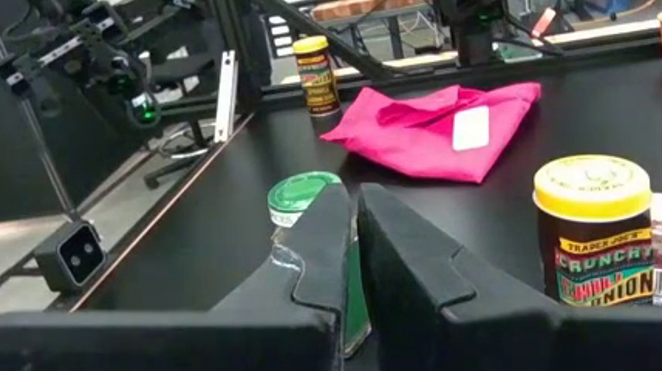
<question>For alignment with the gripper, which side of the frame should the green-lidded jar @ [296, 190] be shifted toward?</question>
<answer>right</answer>
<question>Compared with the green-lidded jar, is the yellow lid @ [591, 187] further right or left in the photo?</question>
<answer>right</answer>
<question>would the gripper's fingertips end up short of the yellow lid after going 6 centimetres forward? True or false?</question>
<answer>true</answer>
